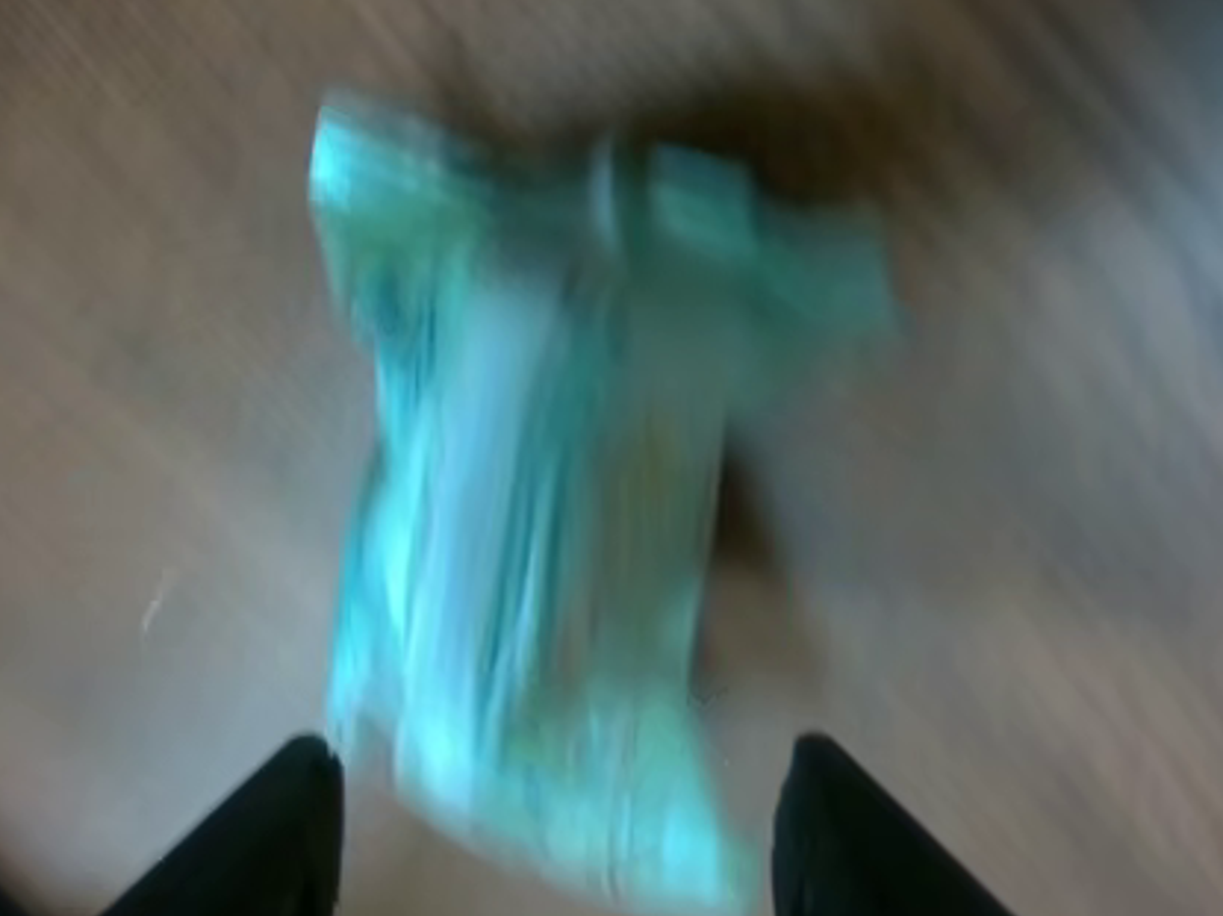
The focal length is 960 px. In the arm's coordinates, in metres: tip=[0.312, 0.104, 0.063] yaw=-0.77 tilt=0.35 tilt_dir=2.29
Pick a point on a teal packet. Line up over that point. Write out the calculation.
Teal packet: at (587, 298)
Where the gripper would land: (645, 573)
Error right in the image ≈ -0.011 m
Error up in the image ≈ 0.036 m
Image right, in the arm's axes = (cos(yaw), sin(yaw)) = (cos(-0.77), sin(-0.77)) = (0.718, -0.696)
Image up, in the arm's axes = (-sin(yaw), cos(yaw)) = (0.696, 0.718)
Move = error right · image right + error up · image up = -0.011 · (0.718, -0.696) + 0.036 · (0.696, 0.718) = (0.017, 0.034) m
Target = tip + move = (0.312, 0.104) + (0.017, 0.034) = (0.329, 0.138) m
Length of the move = √(0.017² + 0.034²) = 0.038 m
Lined up to begin with (within 0.02 m)? 0.038 ≥ 0.02, so no
